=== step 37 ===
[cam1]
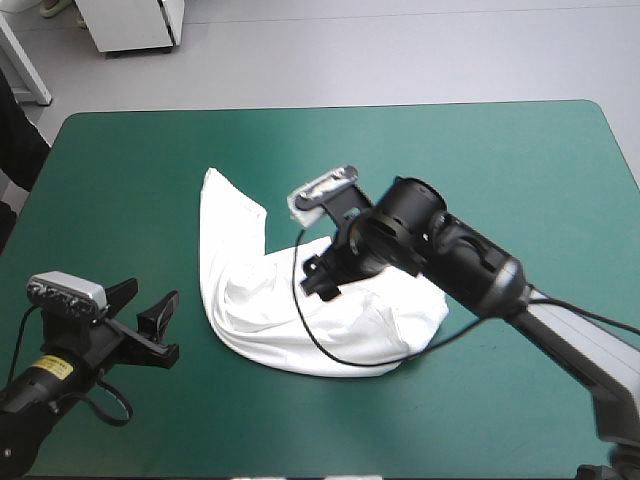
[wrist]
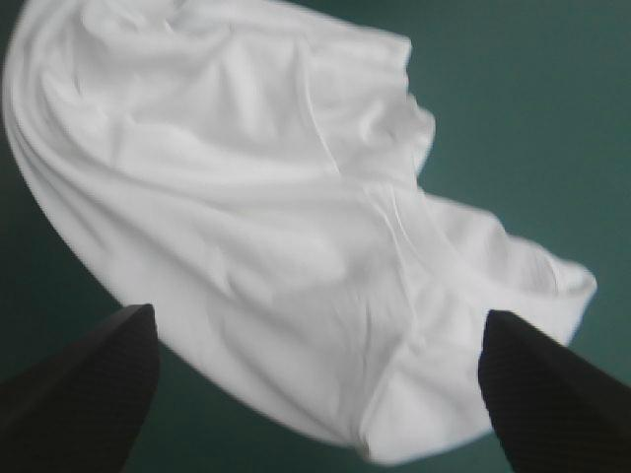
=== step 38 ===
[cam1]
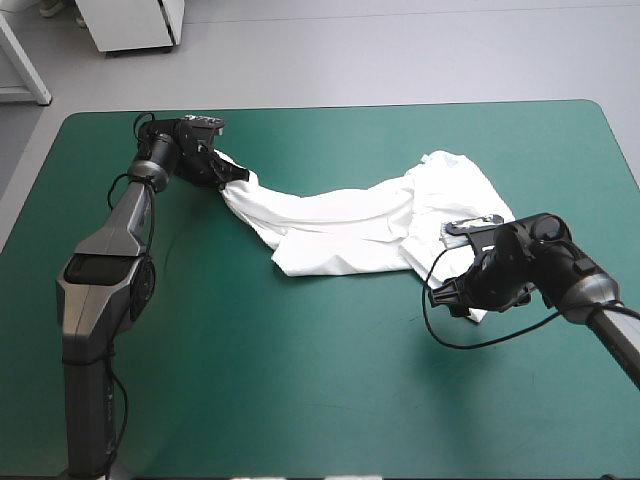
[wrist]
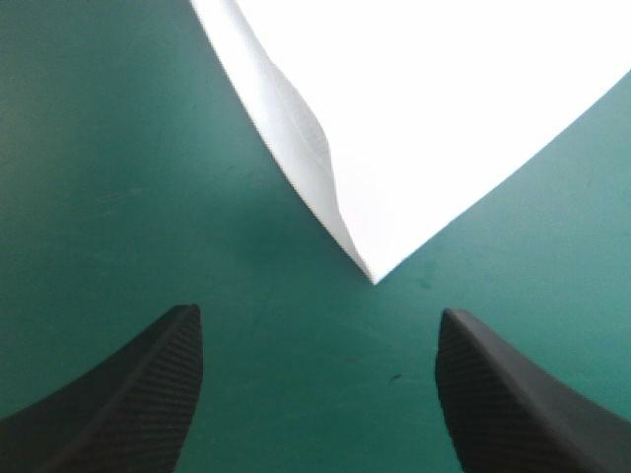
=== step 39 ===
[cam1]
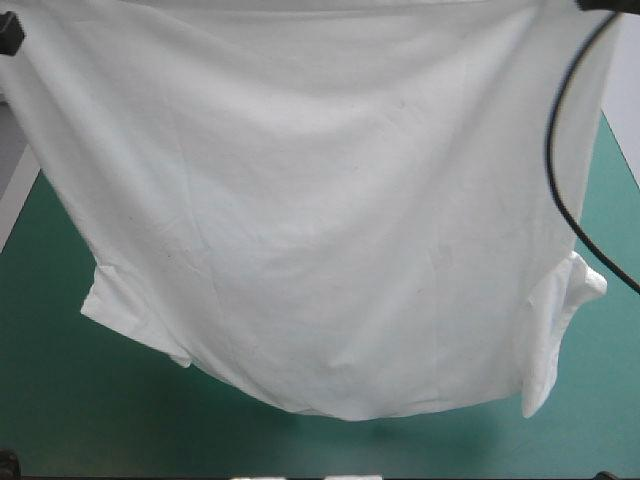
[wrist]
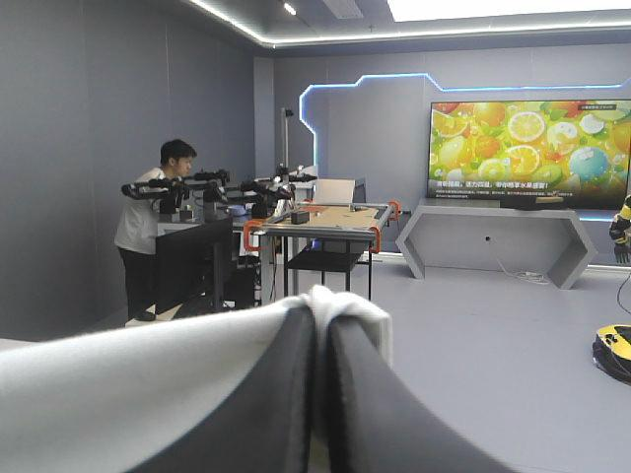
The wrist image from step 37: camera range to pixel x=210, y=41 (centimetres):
32
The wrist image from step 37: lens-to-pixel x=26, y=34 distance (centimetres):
32
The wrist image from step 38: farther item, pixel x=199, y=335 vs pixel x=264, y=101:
pixel x=264, y=101
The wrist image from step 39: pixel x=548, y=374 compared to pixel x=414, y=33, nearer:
pixel x=548, y=374
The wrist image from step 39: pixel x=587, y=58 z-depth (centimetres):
460
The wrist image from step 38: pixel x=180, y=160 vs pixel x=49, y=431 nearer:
pixel x=49, y=431
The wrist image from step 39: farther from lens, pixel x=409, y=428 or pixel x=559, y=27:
pixel x=559, y=27
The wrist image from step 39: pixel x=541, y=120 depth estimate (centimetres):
482
